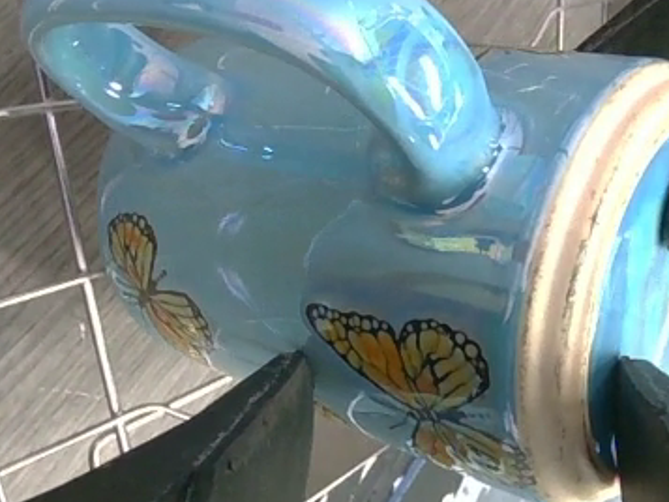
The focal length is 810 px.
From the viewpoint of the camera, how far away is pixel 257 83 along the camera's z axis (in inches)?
6.27

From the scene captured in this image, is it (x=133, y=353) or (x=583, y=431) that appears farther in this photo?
(x=133, y=353)

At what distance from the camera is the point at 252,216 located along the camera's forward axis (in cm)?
15.0

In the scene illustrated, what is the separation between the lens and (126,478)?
91mm

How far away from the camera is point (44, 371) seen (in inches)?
9.62

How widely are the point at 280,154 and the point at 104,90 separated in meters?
0.033

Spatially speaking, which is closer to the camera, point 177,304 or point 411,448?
point 411,448

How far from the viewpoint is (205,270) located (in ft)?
0.518

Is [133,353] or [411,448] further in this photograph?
[133,353]

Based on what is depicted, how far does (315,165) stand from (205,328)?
42 millimetres

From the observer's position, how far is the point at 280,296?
14.6 centimetres

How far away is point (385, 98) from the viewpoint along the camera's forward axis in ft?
0.355

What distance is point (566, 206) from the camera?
0.379 feet

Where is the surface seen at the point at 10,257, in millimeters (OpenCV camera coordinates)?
(-84, 2, 230)

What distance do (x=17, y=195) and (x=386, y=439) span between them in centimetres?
13.2

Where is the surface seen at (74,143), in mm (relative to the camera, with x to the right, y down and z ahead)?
(-69, -29, 236)

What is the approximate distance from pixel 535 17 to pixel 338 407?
287 mm
